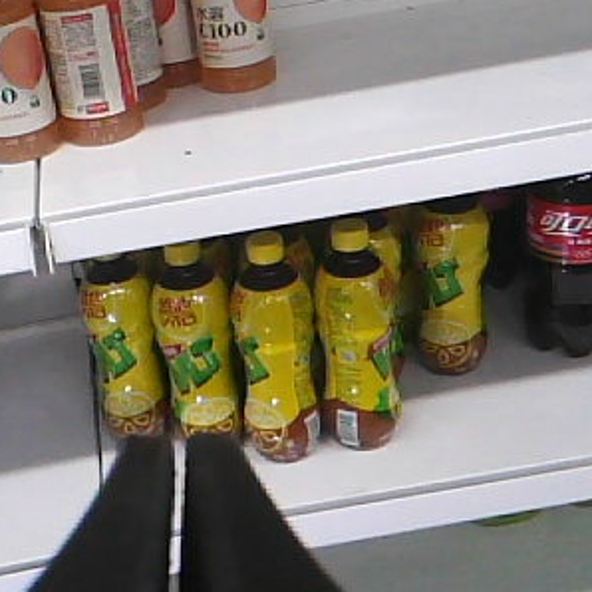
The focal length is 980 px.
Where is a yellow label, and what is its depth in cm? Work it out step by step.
Position in the image: (191, 320)
Opposite edges: (165, 363), (230, 355)
Span in the image = sqrt((230 - 165)^2 + (363 - 355)^2) = 65 px
Actual span: about 5.5 cm
Depth = focal length * actual span / span in the image = 980 * 5.5 / 65 = 82.9 cm
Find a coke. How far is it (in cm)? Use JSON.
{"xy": [575, 211], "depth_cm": 85.1}
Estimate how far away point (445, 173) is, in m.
0.663
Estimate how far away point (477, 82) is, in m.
0.762
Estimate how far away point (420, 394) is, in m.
0.904
